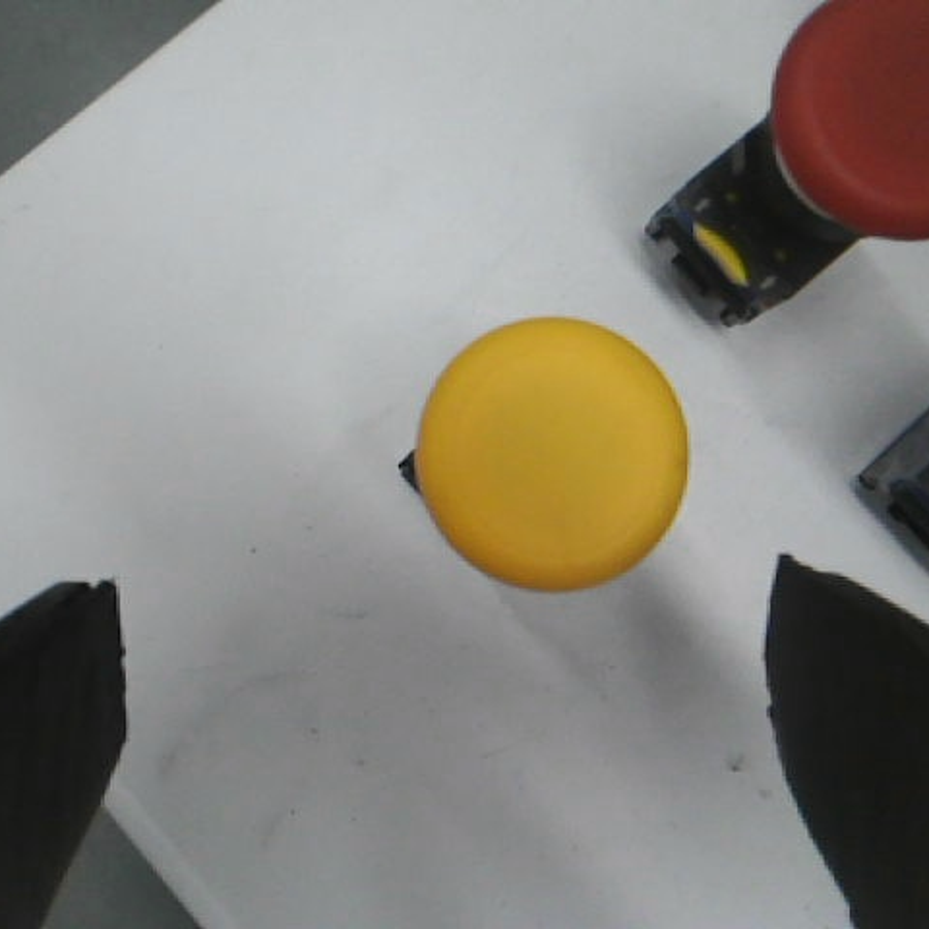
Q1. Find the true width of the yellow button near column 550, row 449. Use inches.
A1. about 1.5 in

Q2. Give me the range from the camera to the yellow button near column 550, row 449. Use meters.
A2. about 0.131 m

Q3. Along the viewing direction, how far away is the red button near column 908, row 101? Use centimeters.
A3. about 13.6 cm

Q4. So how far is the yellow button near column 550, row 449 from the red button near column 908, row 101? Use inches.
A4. about 2.8 in

